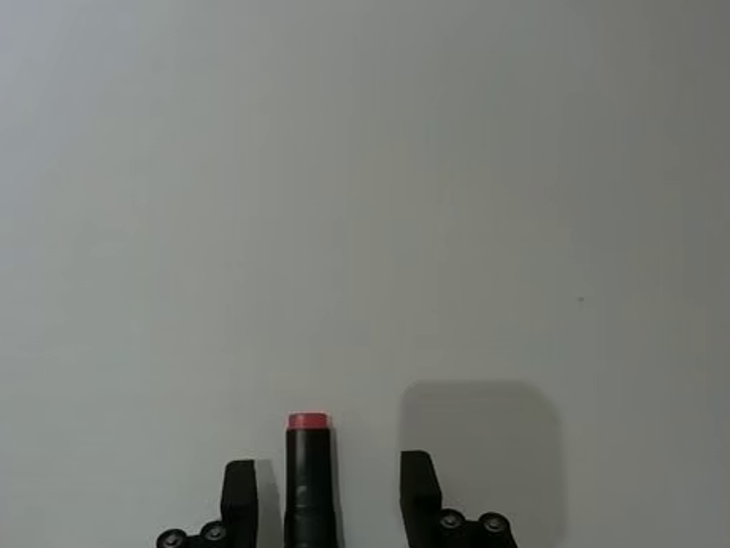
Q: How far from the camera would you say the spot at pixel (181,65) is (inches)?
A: I'd estimate 9.3in.
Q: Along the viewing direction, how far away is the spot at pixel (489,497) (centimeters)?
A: It's 19.0cm away.
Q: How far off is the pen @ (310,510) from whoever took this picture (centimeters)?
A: Looks like 17.2cm.
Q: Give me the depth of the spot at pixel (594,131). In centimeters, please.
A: Close to 24.3cm.
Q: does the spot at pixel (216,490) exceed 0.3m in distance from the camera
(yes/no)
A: No
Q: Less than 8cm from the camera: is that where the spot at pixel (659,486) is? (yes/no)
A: No
